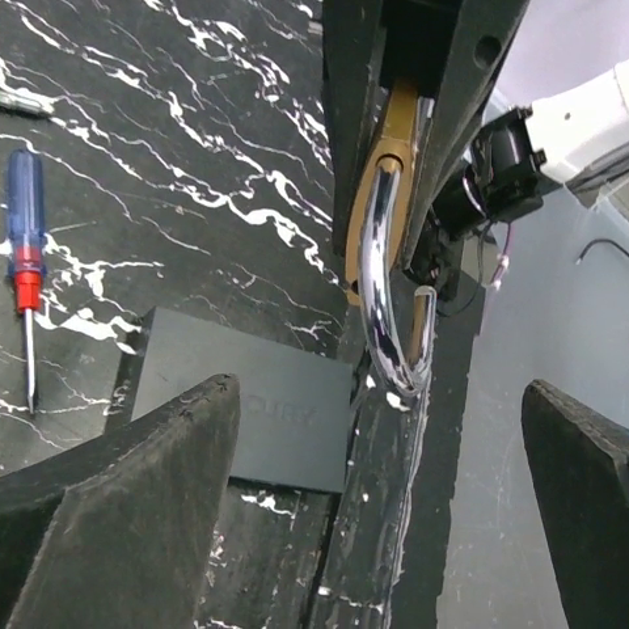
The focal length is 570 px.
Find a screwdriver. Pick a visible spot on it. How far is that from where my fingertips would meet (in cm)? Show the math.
Where the fingertips would meet: pixel (377, 387), depth ≈ 14.9 cm
Screwdriver: pixel (24, 163), depth ≈ 34.3 cm
Ahead = object depth - fingertip depth = 34.3 - 14.9 = 19.4 cm
Right of the fingertips ≈ -21.9 cm
Down from the fingertips ≈ -11.3 cm
Straight-line distance = sqrt(ahead^2 + right^2 + down^2) = sqrt(19.4^2 + (-21.9)^2 + (-11.3)^2) = 31.4 cm
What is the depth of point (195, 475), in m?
0.115
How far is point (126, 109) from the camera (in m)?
0.418
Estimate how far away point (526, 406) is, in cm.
14.4
